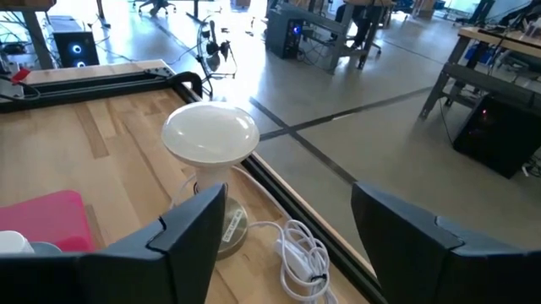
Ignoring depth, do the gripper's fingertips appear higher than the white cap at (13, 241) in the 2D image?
yes
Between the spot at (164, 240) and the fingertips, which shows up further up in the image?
the fingertips
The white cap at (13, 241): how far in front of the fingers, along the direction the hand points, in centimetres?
2.9 cm
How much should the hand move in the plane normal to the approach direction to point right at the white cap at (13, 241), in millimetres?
left by 153 mm, then down by 46 mm
